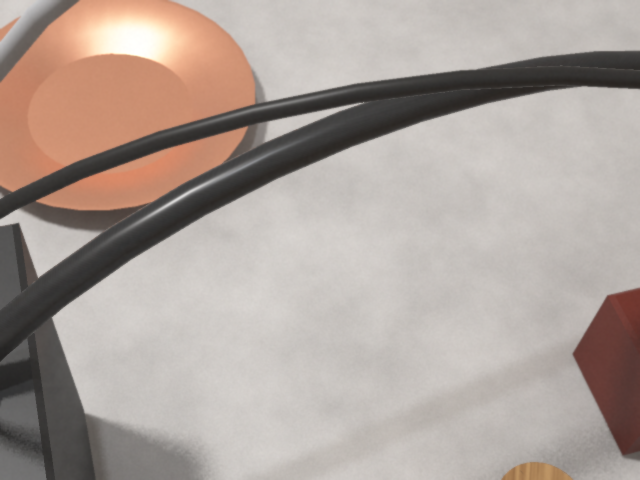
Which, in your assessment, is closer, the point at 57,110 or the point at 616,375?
the point at 616,375

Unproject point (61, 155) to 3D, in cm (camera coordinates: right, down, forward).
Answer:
(-13.7, -4.5, 49.5)

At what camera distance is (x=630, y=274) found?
47.9cm

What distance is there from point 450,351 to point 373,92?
29.9 cm

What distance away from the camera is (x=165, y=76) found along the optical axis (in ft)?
1.747

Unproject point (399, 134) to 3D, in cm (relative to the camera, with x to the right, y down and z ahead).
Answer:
(4.4, -5.9, 52.4)

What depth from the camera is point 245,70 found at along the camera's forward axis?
0.519 m

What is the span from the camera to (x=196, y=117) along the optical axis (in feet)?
1.687

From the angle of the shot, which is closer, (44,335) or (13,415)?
(13,415)

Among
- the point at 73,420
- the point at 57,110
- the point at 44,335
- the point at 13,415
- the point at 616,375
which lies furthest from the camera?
the point at 57,110

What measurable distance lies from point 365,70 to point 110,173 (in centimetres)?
16.3

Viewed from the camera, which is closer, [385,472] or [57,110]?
[385,472]

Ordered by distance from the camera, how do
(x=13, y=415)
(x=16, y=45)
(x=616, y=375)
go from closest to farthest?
(x=16, y=45) → (x=13, y=415) → (x=616, y=375)

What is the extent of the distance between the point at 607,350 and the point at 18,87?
338mm

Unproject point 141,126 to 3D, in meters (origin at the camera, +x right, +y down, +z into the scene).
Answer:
(-0.097, -0.062, 0.510)

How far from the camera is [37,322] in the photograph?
250 mm

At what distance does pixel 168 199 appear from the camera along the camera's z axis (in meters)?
0.247

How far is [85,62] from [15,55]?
1.327 ft

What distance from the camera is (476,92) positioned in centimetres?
26.6

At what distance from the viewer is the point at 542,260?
0.480 meters

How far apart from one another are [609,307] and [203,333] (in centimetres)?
18.5

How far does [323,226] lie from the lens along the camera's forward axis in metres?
0.484
